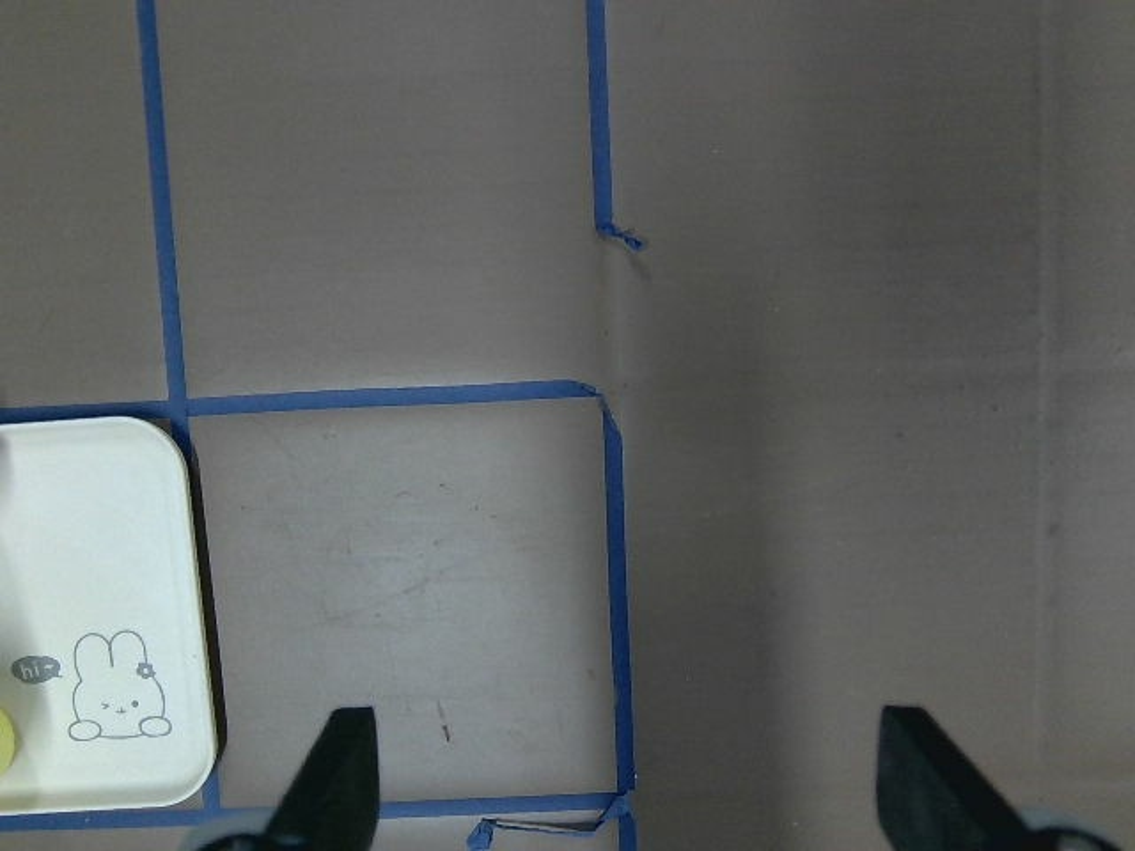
need width of the bunny drawing
In cm, please. A rough figure will do. Tell me briefly.
My estimate is 5 cm.
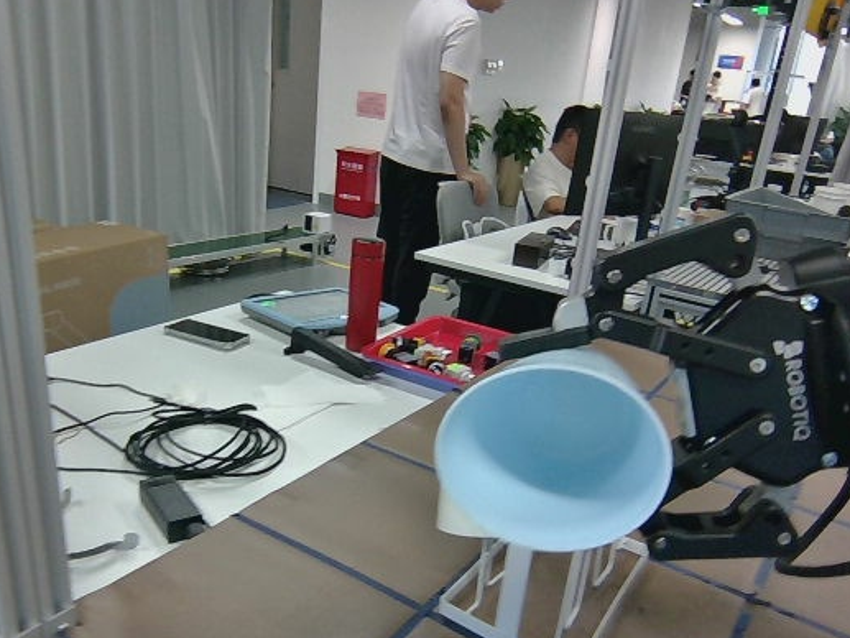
need width of the light blue IKEA cup
In cm, please. A rough figure will do. Tell me briefly.
My estimate is 9 cm.
